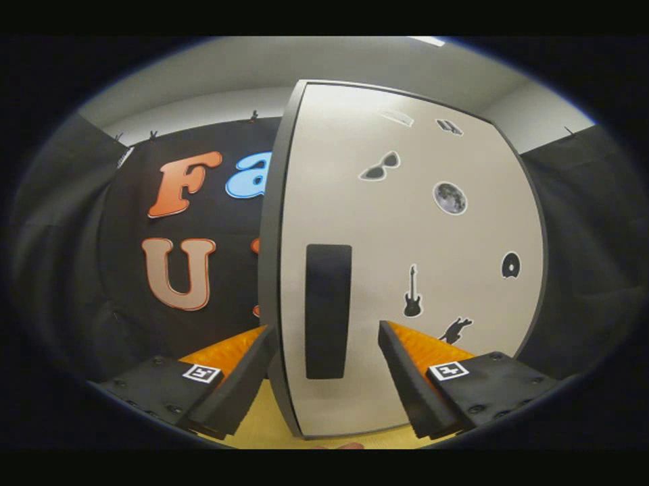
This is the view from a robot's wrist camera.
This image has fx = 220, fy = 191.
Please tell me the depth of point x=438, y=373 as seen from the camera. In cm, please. 7.0 cm
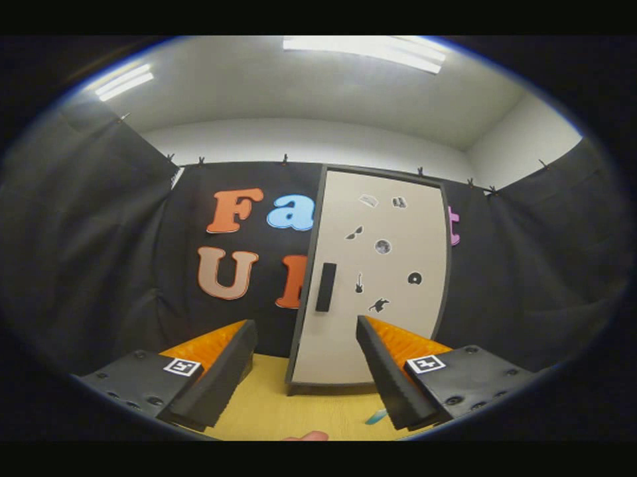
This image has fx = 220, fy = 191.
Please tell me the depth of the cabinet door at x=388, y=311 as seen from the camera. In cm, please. 52.2 cm
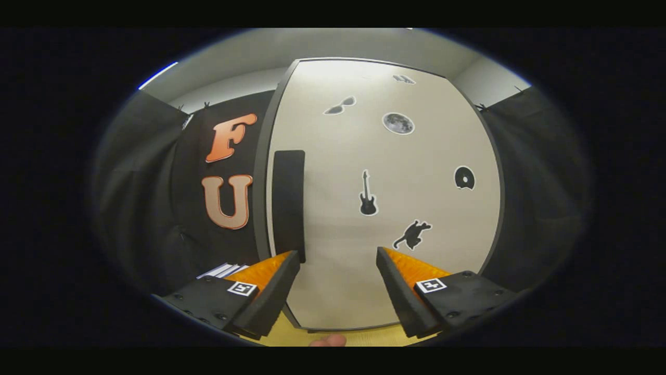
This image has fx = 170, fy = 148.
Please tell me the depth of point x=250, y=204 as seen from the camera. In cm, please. 75.7 cm
